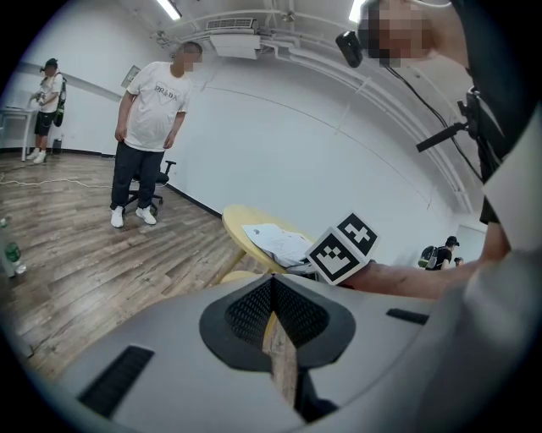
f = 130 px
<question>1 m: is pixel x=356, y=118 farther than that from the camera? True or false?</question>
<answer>True</answer>
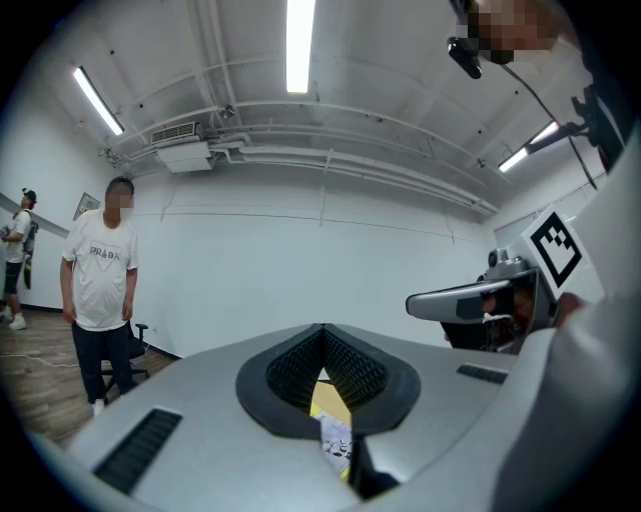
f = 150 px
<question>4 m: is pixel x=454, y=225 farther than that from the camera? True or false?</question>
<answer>False</answer>
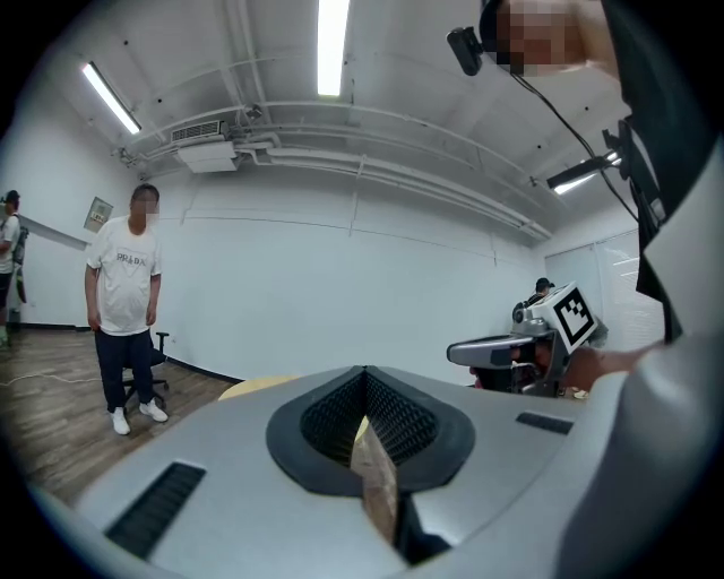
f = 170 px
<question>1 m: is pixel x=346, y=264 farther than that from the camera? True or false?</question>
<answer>True</answer>
